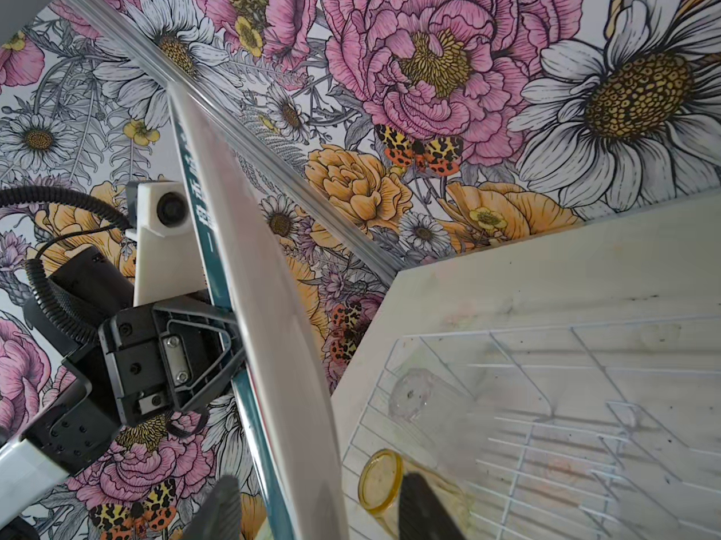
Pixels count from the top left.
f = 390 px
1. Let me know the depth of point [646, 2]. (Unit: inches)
approx. 15.1 in
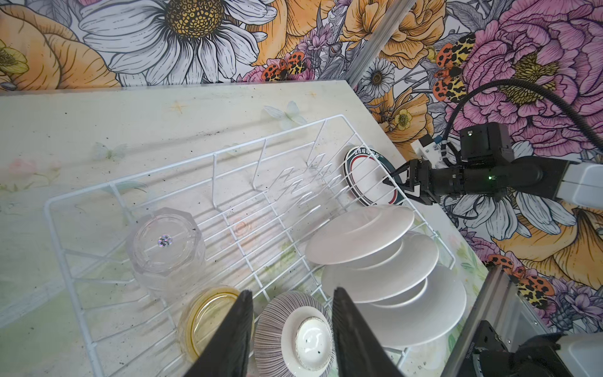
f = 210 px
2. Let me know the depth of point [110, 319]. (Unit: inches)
approx. 9.9 in
